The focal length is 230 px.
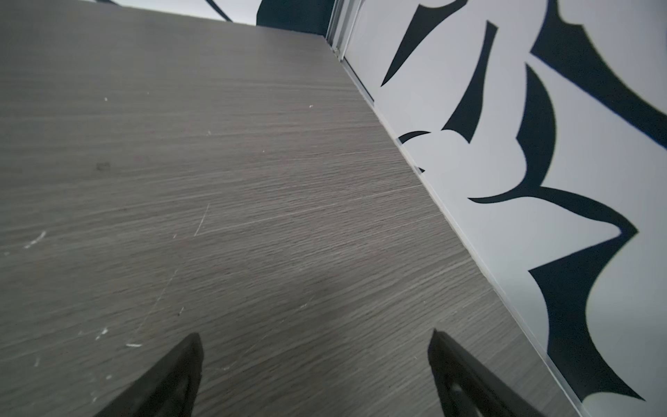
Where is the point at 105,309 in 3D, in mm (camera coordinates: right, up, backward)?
(-125, -54, -137)

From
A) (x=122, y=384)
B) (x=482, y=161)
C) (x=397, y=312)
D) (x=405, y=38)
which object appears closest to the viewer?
(x=122, y=384)

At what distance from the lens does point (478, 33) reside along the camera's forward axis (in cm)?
26.0

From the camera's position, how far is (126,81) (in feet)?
0.776

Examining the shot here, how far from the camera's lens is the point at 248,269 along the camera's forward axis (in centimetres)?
17.2

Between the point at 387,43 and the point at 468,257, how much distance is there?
332 millimetres

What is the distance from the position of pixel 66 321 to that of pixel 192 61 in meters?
0.276

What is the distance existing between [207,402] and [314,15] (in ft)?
1.774

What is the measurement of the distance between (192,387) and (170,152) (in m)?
0.185

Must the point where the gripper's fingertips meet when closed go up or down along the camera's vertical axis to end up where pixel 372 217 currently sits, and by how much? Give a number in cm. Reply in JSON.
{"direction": "up", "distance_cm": 4.4}

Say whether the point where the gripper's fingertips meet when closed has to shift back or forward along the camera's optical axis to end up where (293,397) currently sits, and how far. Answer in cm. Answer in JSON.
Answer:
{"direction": "forward", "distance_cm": 4.6}

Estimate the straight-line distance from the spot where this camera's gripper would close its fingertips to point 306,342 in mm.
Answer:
71

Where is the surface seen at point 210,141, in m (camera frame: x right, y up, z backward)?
(-0.105, 0.063, -0.226)

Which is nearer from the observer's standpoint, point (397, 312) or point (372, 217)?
point (397, 312)

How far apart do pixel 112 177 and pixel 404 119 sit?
0.371 meters

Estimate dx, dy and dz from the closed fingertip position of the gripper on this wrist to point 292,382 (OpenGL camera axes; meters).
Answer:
(-0.015, -0.048, -0.049)

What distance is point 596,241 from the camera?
20.5cm

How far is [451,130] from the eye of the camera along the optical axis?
0.305 meters

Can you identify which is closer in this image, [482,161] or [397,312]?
[397,312]

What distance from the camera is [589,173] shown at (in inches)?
7.97

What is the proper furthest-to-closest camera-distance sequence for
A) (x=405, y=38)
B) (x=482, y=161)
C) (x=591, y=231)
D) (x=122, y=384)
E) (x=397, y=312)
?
(x=405, y=38)
(x=482, y=161)
(x=591, y=231)
(x=397, y=312)
(x=122, y=384)

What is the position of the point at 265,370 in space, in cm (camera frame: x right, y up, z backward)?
(-3.2, -9.1, -14.3)

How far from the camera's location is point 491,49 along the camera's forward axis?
0.251 m

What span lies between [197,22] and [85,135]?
242 mm

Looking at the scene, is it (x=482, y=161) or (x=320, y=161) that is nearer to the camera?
(x=320, y=161)

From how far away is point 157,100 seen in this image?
0.235m

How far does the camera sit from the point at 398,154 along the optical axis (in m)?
0.300
